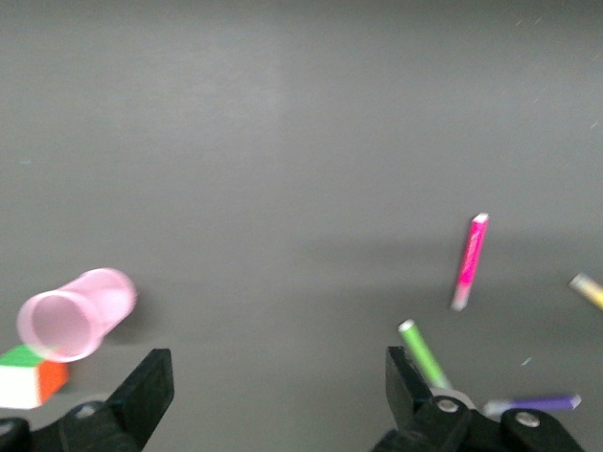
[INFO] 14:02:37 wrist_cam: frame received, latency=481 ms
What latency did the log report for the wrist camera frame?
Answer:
481 ms
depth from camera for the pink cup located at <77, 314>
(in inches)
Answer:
19.5 in.
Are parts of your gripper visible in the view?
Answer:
Yes, at the bottom edge.
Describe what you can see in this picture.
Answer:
A pink translucent cup lies on its side by a multicoloured cube on a grey surface, with pink, green, purple and yellow marker-like sticks to the right and black gripper fingers along the bottom edge.
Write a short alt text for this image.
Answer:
Cup, cube and colourful marker-like sticks on a grey surface, seen from a robot gripper.
